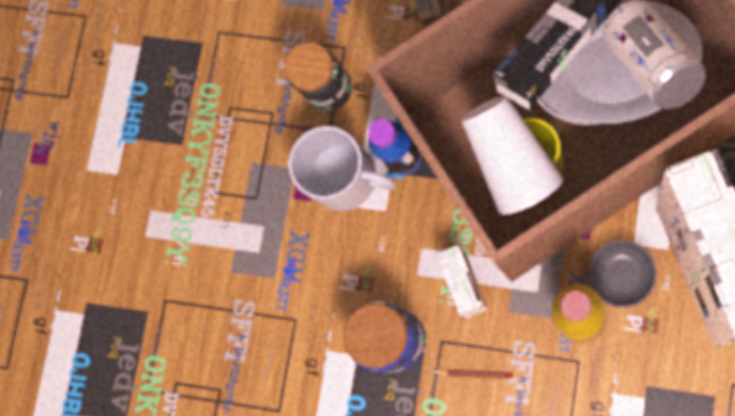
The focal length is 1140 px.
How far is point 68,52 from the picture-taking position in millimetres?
1583

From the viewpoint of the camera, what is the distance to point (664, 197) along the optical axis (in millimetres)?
1244

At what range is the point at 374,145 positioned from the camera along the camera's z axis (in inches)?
53.11

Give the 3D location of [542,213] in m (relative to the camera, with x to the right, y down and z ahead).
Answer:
(0.218, 0.007, 1.414)

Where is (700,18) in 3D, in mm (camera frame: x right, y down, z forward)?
(403, -231, 1349)

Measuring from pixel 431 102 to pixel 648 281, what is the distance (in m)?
0.357

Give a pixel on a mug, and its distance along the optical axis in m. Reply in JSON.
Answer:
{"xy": [335, 168], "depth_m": 1.478}

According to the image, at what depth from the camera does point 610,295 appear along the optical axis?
137.6 cm

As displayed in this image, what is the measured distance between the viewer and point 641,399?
135.8 centimetres

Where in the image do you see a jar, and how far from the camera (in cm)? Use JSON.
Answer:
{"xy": [319, 75], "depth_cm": 138.6}

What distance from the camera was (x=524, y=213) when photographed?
141.9 centimetres

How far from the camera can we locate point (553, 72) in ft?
4.069

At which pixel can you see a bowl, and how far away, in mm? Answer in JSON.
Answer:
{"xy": [623, 274], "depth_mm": 1381}

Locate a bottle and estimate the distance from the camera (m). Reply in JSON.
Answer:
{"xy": [394, 147], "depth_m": 1.346}

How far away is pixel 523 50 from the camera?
1.238 metres
